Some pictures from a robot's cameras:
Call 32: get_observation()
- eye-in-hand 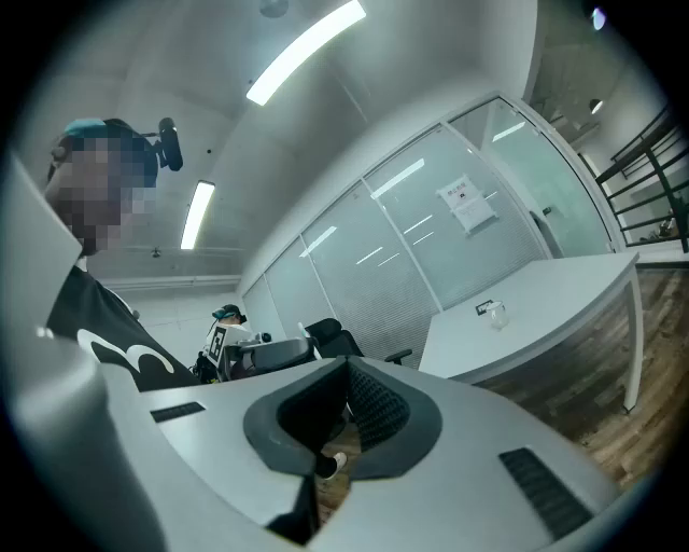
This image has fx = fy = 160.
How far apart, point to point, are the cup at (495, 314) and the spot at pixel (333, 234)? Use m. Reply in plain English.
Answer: From the cup at (495, 314) to the spot at pixel (333, 234) it is 1.72 meters.
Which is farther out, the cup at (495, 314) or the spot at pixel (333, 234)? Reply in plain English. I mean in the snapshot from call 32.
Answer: Between the cup at (495, 314) and the spot at pixel (333, 234), the more distant from the lens is the spot at pixel (333, 234).
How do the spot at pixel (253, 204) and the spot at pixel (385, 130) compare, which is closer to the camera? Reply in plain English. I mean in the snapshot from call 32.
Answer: Between the spot at pixel (253, 204) and the spot at pixel (385, 130), the one that comes first in depth is the spot at pixel (385, 130).
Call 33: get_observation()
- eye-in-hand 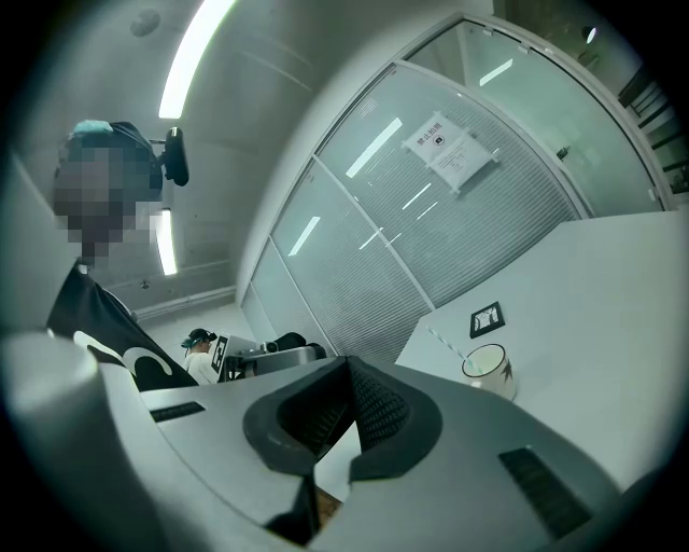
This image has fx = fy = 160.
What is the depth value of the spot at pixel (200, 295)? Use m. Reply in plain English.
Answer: The distance from the camera to the spot at pixel (200, 295) is 2.54 meters.
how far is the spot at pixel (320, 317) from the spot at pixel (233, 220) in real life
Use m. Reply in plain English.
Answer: As the crow flies, the spot at pixel (233, 220) to the spot at pixel (320, 317) is 2.38 meters.
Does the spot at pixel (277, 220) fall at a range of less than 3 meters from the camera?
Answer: Yes.
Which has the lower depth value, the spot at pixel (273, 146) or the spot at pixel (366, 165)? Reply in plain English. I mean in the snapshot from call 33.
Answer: From the camera's viewpoint, the closer of the spot at pixel (273, 146) and the spot at pixel (366, 165) is the spot at pixel (366, 165).
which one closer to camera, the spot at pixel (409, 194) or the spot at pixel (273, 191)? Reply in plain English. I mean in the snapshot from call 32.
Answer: Between the spot at pixel (273, 191) and the spot at pixel (409, 194), the nearer to the camera turns out to be the spot at pixel (409, 194).
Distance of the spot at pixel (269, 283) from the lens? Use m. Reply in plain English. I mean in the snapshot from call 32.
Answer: From where the picture was taken, the spot at pixel (269, 283) is about 2.55 meters away.
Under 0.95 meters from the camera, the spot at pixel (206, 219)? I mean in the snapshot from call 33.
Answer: No.
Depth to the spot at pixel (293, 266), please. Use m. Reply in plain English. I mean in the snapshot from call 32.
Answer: From where the picture was taken, the spot at pixel (293, 266) is about 2.25 meters away.
